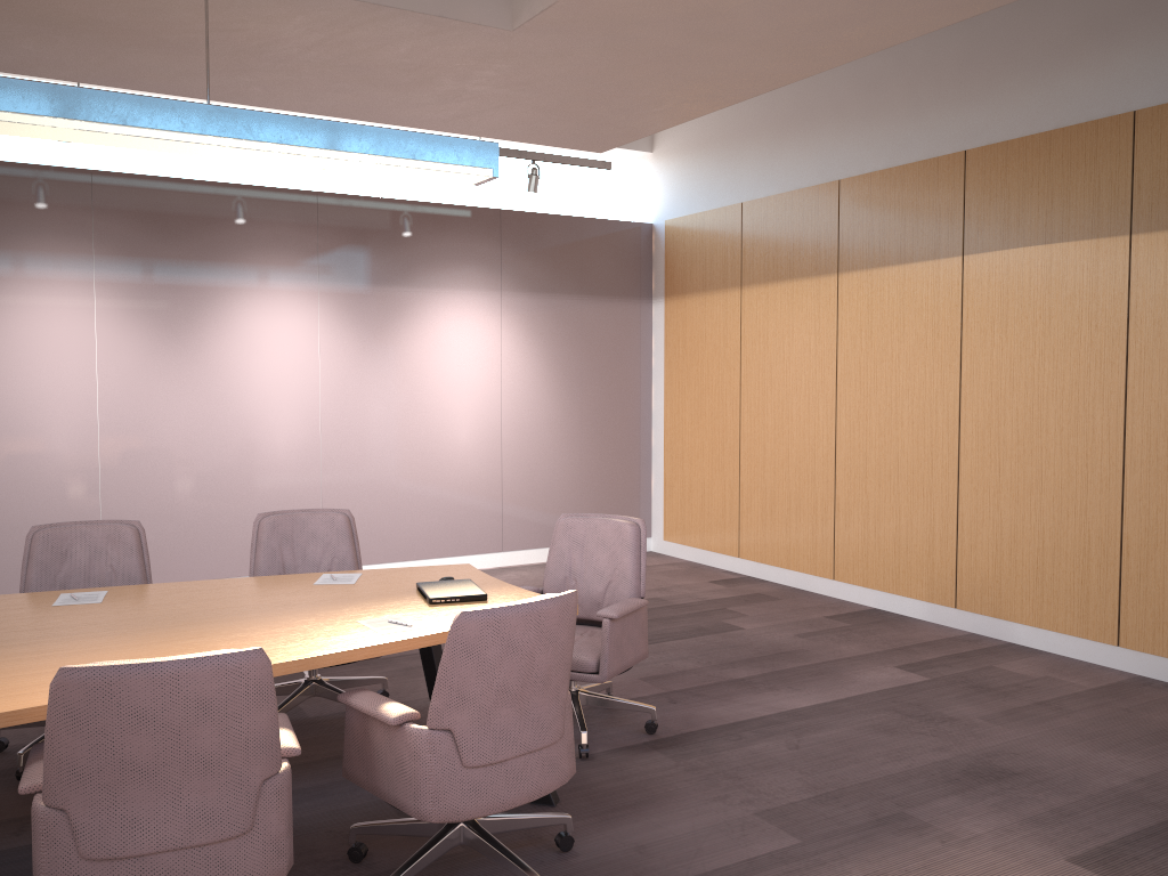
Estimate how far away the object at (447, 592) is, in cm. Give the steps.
Endpoints: (420, 593), (482, 589)
True size ≈ 24.6 cm
Size in the image = √((482 - 420)² + (593 - 589)²) = 62 px
Focal length ≈ 1010 px
Distance = focal length · true size / size in the image = 1010 · 24.6 / 62 = 400.7 cm
